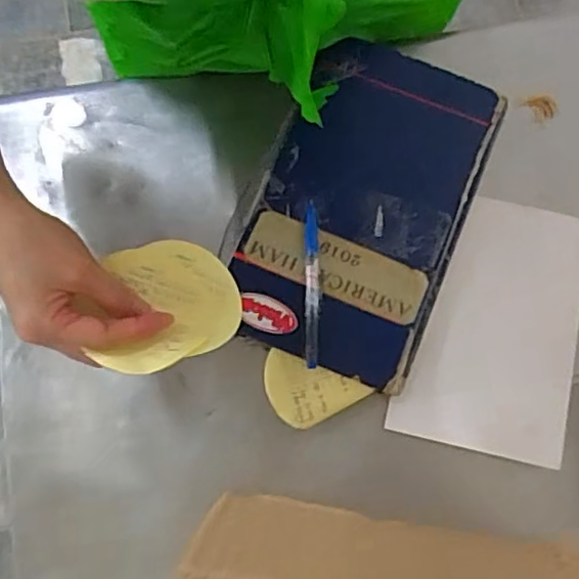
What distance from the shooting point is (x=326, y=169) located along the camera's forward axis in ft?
1.730

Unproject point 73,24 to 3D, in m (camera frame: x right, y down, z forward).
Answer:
(-0.472, -0.580, 1.394)

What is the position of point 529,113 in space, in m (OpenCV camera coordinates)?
(0.219, -0.161, 0.569)

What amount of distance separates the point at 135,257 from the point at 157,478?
20.0 centimetres

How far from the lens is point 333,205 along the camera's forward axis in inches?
20.51

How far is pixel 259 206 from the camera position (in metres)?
0.520

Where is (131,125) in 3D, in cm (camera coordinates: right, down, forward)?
(-14.1, -14.6, 56.8)

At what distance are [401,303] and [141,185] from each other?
0.245m

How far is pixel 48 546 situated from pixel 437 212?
410 millimetres

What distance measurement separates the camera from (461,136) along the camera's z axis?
1.724 ft

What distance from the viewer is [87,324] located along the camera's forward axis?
1.249ft

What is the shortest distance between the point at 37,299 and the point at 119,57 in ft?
0.980

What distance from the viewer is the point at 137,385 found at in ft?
1.734

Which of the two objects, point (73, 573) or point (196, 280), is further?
point (73, 573)

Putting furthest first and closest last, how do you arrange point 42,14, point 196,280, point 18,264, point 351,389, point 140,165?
point 42,14
point 140,165
point 351,389
point 196,280
point 18,264

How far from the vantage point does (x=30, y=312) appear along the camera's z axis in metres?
0.360

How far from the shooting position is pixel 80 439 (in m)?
0.526

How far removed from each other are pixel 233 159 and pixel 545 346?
0.314 m

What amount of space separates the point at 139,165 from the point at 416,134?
0.792 ft

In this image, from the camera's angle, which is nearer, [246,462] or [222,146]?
[246,462]

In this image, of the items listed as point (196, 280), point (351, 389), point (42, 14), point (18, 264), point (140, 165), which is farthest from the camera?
point (42, 14)

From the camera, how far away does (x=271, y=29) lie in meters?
0.468

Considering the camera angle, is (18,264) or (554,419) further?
(554,419)
